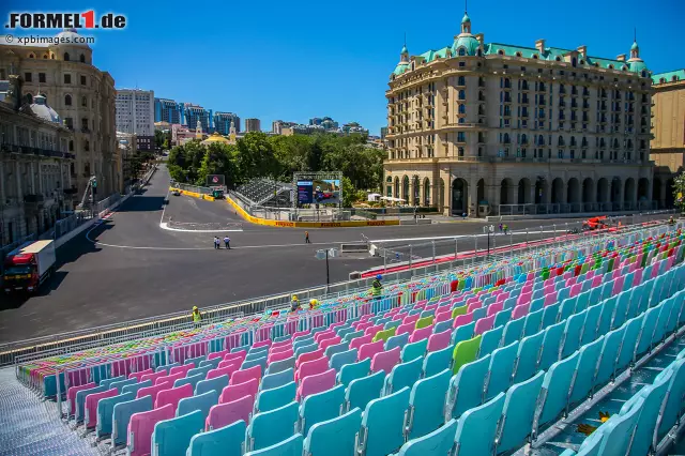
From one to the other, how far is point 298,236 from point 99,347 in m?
36.6

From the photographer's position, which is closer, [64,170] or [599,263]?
[599,263]

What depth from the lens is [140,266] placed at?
38.6 m

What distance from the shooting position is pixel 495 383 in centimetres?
736

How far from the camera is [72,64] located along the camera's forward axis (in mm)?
78312

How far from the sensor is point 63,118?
7862cm

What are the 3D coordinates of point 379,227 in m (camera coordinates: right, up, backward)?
(4.62, 0.07, -63.34)

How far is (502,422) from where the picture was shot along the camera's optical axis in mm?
5668

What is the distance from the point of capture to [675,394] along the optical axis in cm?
568

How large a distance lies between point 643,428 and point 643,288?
26.0 ft

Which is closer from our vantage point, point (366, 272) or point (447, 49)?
point (366, 272)

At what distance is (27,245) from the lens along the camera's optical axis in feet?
112

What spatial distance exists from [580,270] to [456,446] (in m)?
17.9

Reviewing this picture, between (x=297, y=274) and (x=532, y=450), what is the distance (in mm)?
29881

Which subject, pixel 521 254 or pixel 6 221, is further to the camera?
pixel 6 221

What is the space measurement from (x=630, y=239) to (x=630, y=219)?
22.0 metres

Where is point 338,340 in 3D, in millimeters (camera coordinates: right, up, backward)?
(-88, -2662, -11922)

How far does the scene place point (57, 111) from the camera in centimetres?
7825

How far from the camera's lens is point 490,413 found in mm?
5191

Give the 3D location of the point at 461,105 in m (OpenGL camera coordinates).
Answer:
(18.30, 18.79, -77.56)

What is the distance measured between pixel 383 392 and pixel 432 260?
2542cm

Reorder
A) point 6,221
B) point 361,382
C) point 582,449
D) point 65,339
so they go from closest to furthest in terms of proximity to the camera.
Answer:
point 582,449, point 361,382, point 65,339, point 6,221

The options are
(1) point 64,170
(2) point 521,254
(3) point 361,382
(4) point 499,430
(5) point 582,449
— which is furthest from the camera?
(1) point 64,170
